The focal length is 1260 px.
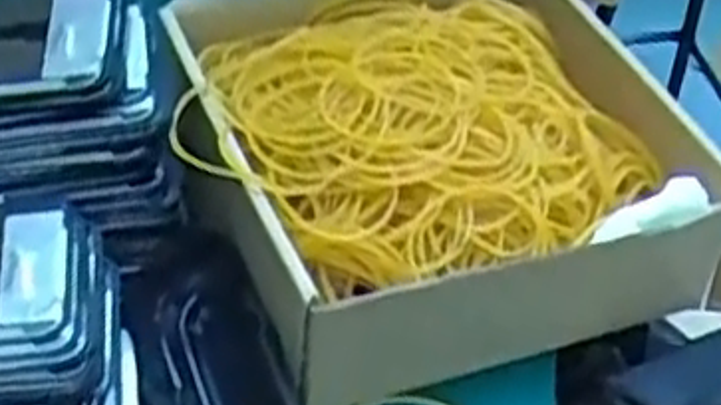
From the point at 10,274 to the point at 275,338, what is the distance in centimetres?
9.9

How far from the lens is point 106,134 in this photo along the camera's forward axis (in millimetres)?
475

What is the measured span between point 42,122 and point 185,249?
0.08m

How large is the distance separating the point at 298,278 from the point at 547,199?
0.11 meters

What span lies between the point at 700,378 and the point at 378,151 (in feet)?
0.54

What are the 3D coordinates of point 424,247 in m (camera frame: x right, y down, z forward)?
(0.024, 0.017, 0.479)

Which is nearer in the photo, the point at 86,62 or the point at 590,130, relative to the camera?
the point at 86,62

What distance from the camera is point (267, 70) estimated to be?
0.55 m

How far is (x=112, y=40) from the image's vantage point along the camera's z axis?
1.614ft

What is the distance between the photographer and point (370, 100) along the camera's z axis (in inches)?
19.85

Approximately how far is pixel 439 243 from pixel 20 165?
161 mm

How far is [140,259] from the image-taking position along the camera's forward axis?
526 millimetres

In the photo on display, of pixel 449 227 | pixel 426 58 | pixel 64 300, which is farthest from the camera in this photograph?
pixel 426 58

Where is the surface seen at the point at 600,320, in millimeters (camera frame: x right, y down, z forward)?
(102, 50, 531)

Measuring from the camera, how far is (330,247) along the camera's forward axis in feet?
1.56

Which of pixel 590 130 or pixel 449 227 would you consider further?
pixel 590 130

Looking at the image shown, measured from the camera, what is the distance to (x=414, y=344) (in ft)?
1.57

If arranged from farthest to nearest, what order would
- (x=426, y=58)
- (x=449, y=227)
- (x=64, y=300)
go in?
(x=426, y=58) → (x=449, y=227) → (x=64, y=300)

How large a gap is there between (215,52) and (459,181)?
0.493 ft

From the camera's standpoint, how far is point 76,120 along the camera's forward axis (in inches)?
18.55

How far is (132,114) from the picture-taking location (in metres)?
0.48

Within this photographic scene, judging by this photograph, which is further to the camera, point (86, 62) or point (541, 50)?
point (541, 50)

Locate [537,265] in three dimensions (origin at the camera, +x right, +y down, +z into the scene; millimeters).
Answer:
(66, 23, 472)
